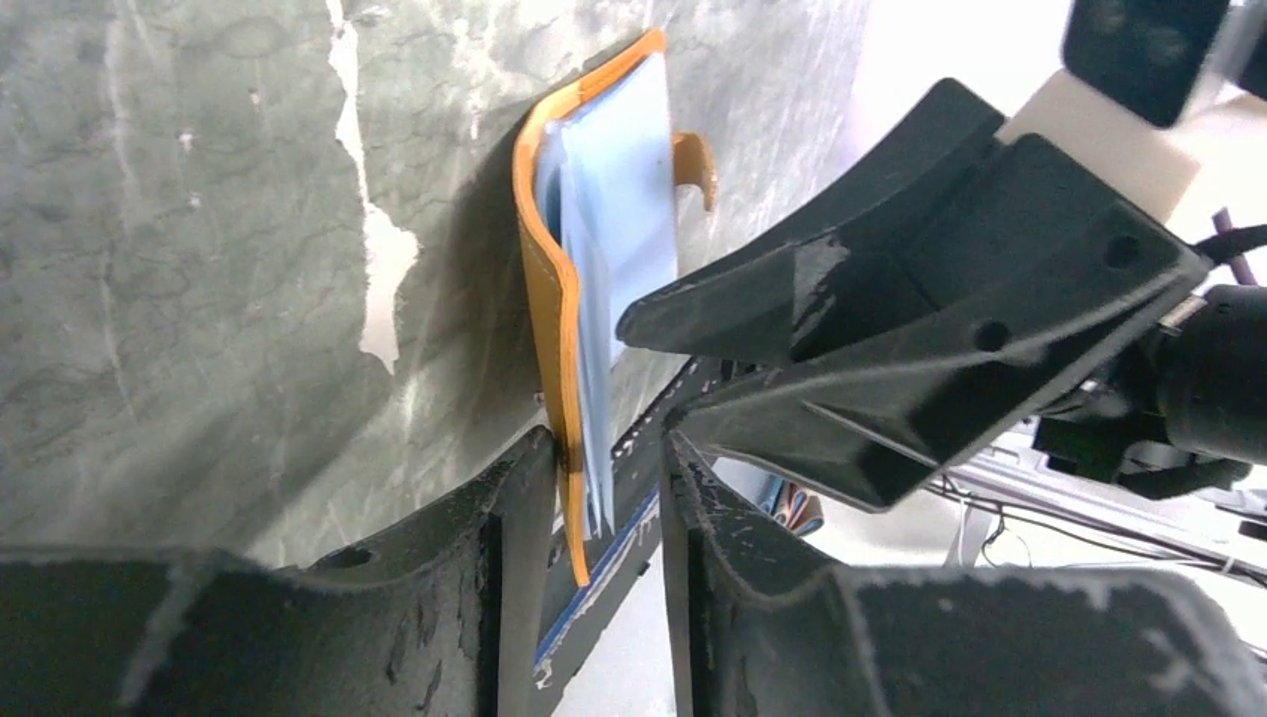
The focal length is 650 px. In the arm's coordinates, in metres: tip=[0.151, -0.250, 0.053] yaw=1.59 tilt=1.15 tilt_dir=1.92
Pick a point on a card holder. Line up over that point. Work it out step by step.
Card holder: at (595, 145)
Where the gripper would land: (435, 382)
Error right in the image ≈ 0.069 m
Error up in the image ≈ 0.045 m
Image right, in the arm's axes = (cos(yaw), sin(yaw)) = (cos(1.59), sin(1.59)) = (-0.019, 1.000)
Image up, in the arm's axes = (-sin(yaw), cos(yaw)) = (-1.000, -0.019)
Move = error right · image right + error up · image up = 0.069 · (-0.019, 1.000) + 0.045 · (-1.000, -0.019) = (-0.046, 0.068) m
New position = tip + move = (0.151, -0.250) + (-0.046, 0.068) = (0.105, -0.182) m
Length of the move = √((-0.046)² + 0.068²) = 0.082 m
Lined up already (within 0.02 m)? 0.082 ≥ 0.02, so no
